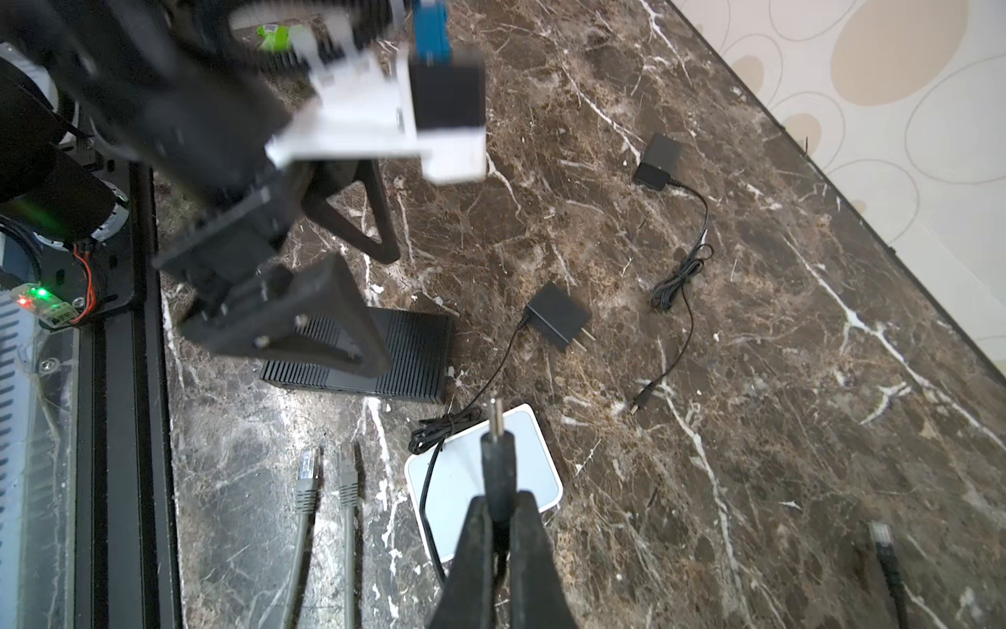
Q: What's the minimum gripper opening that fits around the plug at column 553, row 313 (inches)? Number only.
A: 1.9
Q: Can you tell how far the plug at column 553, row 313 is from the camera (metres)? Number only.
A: 0.307
